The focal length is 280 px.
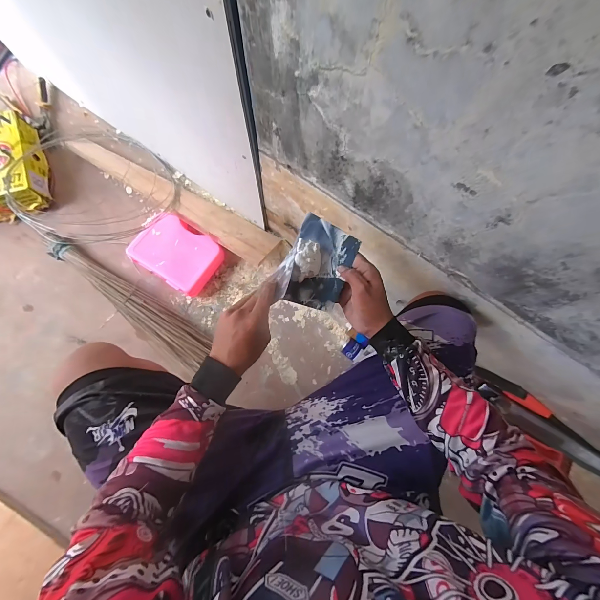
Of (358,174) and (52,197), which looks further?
(52,197)

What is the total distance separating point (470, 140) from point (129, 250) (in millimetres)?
770

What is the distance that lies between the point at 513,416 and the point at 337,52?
906 mm

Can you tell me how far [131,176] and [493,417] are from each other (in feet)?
3.212

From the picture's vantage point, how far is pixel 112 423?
1.307 ft

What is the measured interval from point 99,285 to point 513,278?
887 millimetres

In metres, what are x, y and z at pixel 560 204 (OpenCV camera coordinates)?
(0.246, -0.090, 0.262)

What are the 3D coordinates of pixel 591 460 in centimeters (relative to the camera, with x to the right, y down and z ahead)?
(78.6, 43.4, 74.9)

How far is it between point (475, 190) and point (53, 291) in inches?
38.44

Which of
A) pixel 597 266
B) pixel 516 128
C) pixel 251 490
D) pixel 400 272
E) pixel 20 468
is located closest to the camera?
pixel 516 128

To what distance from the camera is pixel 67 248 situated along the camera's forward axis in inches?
29.74

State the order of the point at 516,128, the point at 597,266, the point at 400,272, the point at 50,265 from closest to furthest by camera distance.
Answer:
the point at 516,128 → the point at 597,266 → the point at 400,272 → the point at 50,265

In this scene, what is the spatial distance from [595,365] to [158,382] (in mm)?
713

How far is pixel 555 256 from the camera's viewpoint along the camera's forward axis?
1.040 ft

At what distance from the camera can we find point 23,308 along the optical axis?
2.470 feet

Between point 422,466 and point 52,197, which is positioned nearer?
point 422,466

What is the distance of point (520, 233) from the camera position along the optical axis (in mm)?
319

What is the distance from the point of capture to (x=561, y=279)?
340 millimetres

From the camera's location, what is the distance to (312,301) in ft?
1.471

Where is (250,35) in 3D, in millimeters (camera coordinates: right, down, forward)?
(-55, -297, 312)

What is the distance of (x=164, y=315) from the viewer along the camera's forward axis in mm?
714

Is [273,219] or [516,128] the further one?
[273,219]

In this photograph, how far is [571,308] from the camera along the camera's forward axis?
371 mm
